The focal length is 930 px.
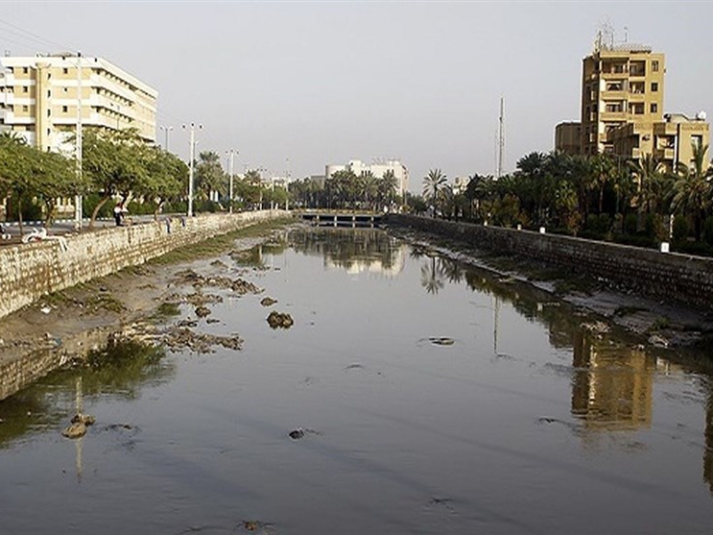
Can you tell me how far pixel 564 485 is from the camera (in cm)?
1521

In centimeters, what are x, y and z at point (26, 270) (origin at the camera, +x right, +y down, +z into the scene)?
(-1075, 9, 3023)

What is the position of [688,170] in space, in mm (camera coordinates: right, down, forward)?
(20612, -6017, 57636)

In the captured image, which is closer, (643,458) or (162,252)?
(643,458)

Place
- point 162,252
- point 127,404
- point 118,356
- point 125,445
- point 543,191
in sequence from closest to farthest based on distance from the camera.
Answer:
point 125,445, point 127,404, point 118,356, point 162,252, point 543,191

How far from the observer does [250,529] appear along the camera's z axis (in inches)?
505

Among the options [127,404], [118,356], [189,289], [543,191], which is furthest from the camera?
[543,191]

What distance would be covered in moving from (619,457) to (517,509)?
3.87 meters

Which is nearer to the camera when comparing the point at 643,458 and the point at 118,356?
the point at 643,458

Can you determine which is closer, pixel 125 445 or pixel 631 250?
pixel 125 445

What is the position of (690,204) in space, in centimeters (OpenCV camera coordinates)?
(1817, -345, 5051)

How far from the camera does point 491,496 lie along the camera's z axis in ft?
47.8

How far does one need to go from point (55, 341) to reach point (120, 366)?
3.23 metres

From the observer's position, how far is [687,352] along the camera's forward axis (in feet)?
93.3

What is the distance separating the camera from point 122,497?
1400 centimetres

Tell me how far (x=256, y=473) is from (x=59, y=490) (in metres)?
3.15

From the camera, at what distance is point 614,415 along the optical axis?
20.4 m

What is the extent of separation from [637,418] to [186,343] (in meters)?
13.7

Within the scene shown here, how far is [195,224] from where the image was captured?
79430 mm

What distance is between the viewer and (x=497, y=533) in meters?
13.0

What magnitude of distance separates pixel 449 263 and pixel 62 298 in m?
43.9

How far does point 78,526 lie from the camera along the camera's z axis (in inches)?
502

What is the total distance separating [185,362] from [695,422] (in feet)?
43.1
